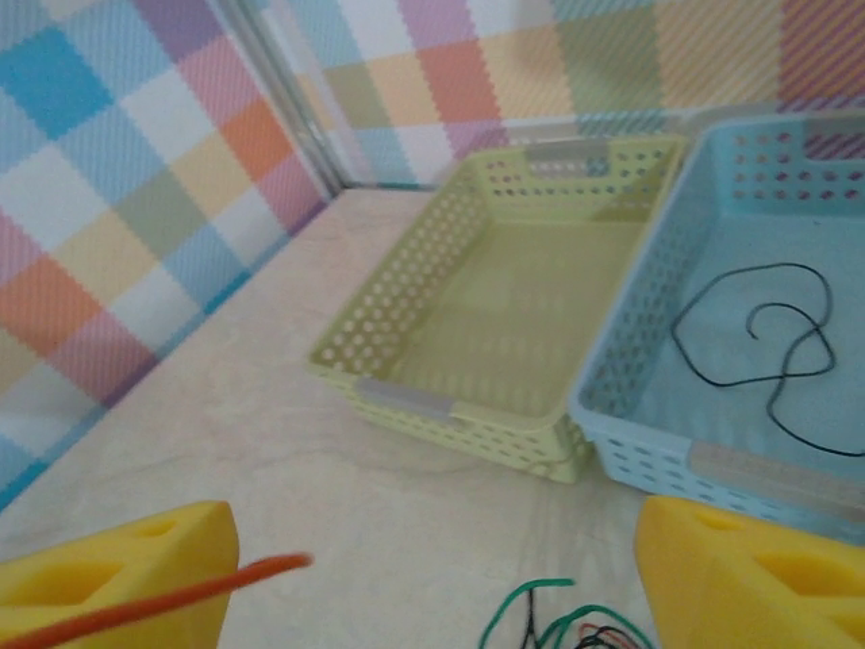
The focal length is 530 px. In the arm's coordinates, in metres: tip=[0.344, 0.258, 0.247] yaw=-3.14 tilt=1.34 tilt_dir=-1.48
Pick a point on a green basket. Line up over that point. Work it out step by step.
Green basket: pixel (457, 348)
Spot straight below the gripper: below the image
Offset right in the image ≈ -0.058 m
Offset up in the image ≈ 0.293 m
Image right, in the arm's axes = (cos(yaw), sin(yaw)) = (cos(-3.14), sin(-3.14)) = (-1.000, -0.002)
Image up, in the arm's axes = (-sin(yaw), cos(yaw)) = (0.002, -1.000)
Move = offset right · image right + offset up · image up = -0.058 · (-1.000, -0.002) + 0.293 · (0.002, -1.000) = (0.059, -0.293) m
Target = tip + move = (0.344, 0.258) + (0.059, -0.293) = (0.403, -0.035) m
Length of the move = √(0.059² + (-0.293)²) = 0.299 m
Lined up before the move (within 0.02 m)? 0.299 ≥ 0.02, so no
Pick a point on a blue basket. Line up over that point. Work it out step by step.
Blue basket: pixel (771, 188)
Spot straight below the gripper: below the image
Offset right in the image ≈ 0.216 m
Offset up in the image ≈ 0.338 m
Image right, in the arm's axes = (cos(yaw), sin(yaw)) = (cos(-3.14), sin(-3.14)) = (-1.000, -0.002)
Image up, in the arm's axes = (-sin(yaw), cos(yaw)) = (0.002, -1.000)
Move = offset right · image right + offset up · image up = 0.216 · (-1.000, -0.002) + 0.338 · (0.002, -1.000) = (-0.215, -0.338) m
Target = tip + move = (0.344, 0.258) + (-0.215, -0.338) = (0.129, -0.080) m
Length of the move = √((-0.215)² + (-0.338)²) = 0.401 m
Lined up before the move (within 0.02 m)? 0.401 ≥ 0.02, so no
